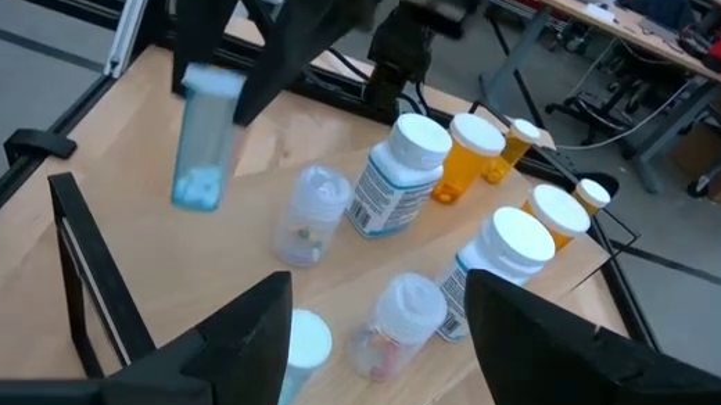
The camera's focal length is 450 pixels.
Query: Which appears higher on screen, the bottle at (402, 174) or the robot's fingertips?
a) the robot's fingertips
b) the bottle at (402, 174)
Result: b
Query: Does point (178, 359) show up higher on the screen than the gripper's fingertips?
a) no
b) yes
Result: a
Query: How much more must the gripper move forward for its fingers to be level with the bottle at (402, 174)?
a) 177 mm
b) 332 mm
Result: a
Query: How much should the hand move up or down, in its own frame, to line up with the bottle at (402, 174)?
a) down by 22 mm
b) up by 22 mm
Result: a
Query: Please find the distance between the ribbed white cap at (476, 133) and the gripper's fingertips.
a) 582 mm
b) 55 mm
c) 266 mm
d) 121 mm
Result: c
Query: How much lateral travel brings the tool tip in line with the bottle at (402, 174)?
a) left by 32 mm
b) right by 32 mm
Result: b
